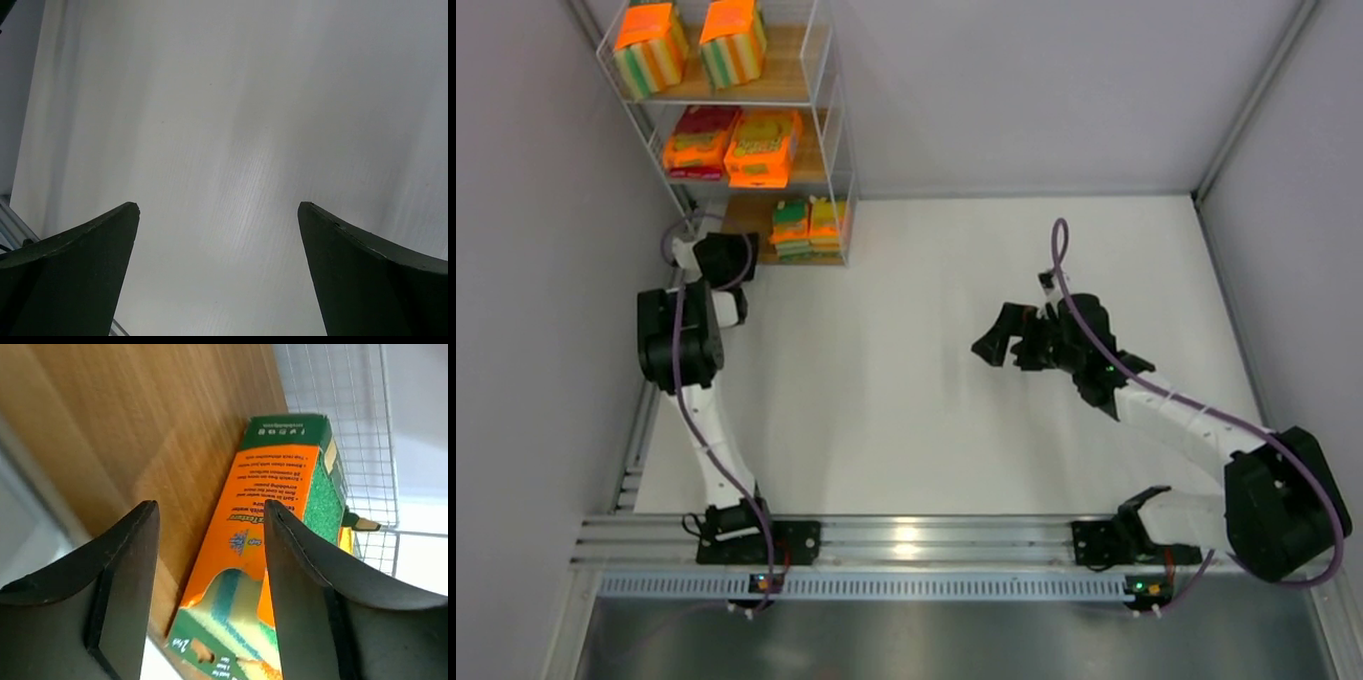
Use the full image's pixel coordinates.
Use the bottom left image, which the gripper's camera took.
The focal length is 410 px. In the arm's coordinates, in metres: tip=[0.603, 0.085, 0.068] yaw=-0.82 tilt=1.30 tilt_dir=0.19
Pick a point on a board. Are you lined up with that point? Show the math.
Board: at (108, 386)
Spot straight below the gripper: (156, 510)
Error right in the picture: about -0.031 m
Error up in the picture: about 0.043 m
Picture right, in the arm's axes = (cos(yaw), sin(yaw)) = (cos(-0.82), sin(-0.82)) = (0.682, -0.731)
Picture up, in the arm's axes = (-sin(yaw), cos(yaw)) = (0.731, 0.682)
Move = error right * picture right + error up * picture up = -0.031 * (0.682, -0.731) + 0.043 * (0.731, 0.682) = (0.010, 0.052) m
Target = tip + move = (0.603, 0.085) + (0.010, 0.052) = (0.613, 0.137) m
Length of the move = sqrt(0.010^2 + 0.052^2) = 0.053 m
Lined up (within 0.02 m)? 0.053 >= 0.02, so no
